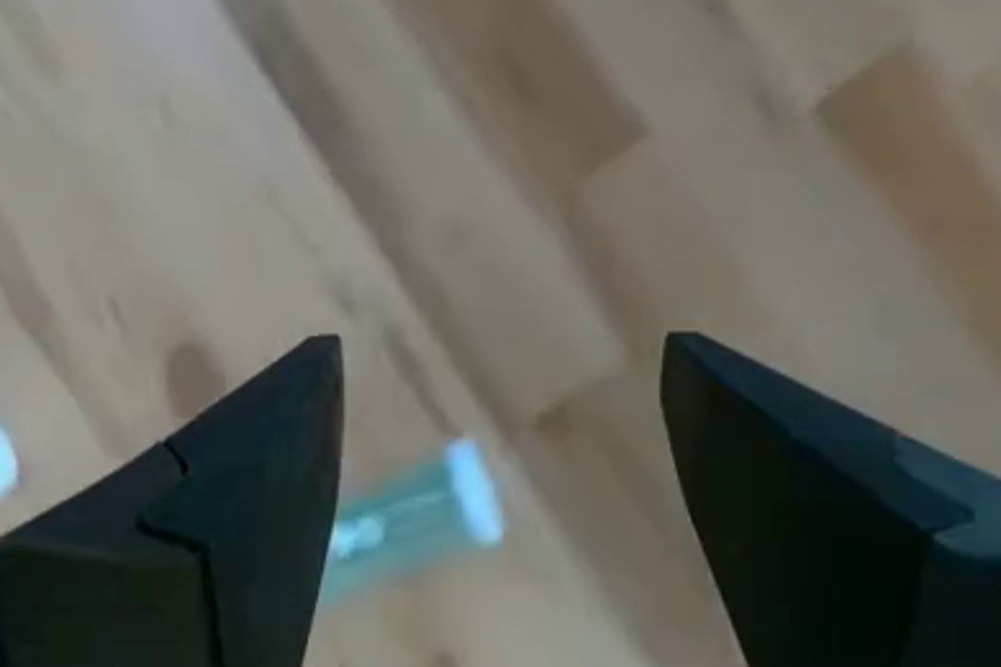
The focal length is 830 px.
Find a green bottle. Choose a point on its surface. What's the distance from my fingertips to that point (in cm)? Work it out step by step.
Where the fingertips would meet: at (516, 368), depth ≈ 10.9 cm
Green bottle: at (414, 509), depth ≈ 23.5 cm
Ahead = object depth - fingertip depth = 23.5 - 10.9 = 12.6 cm
Right of the fingertips ≈ -1.7 cm
Down from the fingertips ≈ 6.1 cm
Straight-line distance = √(ahead² + right² + down²) = √(12.6² + (-1.7)² + 6.1²) = 14.1 cm
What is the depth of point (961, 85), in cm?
25.3
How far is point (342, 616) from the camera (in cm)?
23.1
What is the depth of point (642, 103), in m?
0.252
